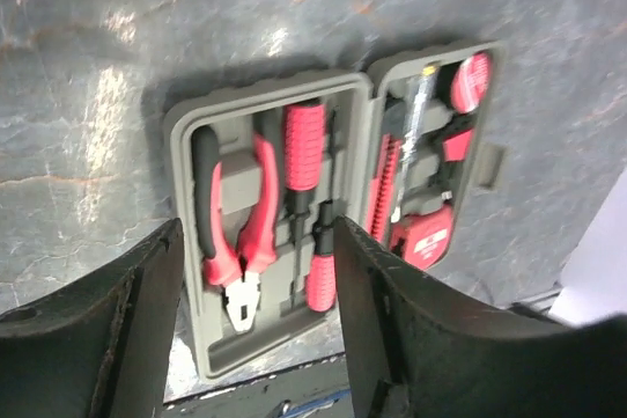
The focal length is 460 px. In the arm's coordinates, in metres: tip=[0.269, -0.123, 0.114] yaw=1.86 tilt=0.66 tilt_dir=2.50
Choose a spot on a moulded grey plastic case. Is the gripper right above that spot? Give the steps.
Moulded grey plastic case: pixel (222, 351)
Where the gripper would land: (169, 148)
Error right in the image ~ 0.029 m
Error up in the image ~ -0.172 m
Image right, in the arm's axes = (cos(yaw), sin(yaw)) = (cos(1.86), sin(1.86)) = (-0.285, 0.958)
Image up, in the arm's axes = (-sin(yaw), cos(yaw)) = (-0.958, -0.285)
Move = error right * image right + error up * image up = 0.029 * (-0.285, 0.958) + (-0.172) * (-0.958, -0.285) = (0.157, 0.077) m
Goal = tip + move = (0.269, -0.123) + (0.157, 0.077) = (0.426, -0.046) m
Length of the move = sqrt(0.157**2 + 0.077**2) = 0.175 m
Lined up (within 0.02 m)? 0.175 >= 0.02, so no
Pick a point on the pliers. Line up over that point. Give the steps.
Pliers: pixel (229, 269)
Where the gripper would land: (169, 148)
Error right in the image ~ 0.030 m
Error up in the image ~ -0.086 m
Image right, in the arm's axes = (cos(yaw), sin(yaw)) = (cos(1.86), sin(1.86)) = (-0.285, 0.958)
Image up, in the arm's axes = (-sin(yaw), cos(yaw)) = (-0.958, -0.285)
Move = error right * image right + error up * image up = 0.030 * (-0.285, 0.958) + (-0.086) * (-0.958, -0.285) = (0.074, 0.053) m
Goal = tip + move = (0.269, -0.123) + (0.074, 0.053) = (0.343, -0.070) m
Length of the move = sqrt(0.074**2 + 0.053**2) = 0.091 m
Lined up before moving (within 0.02 m)? 0.091 >= 0.02, so no
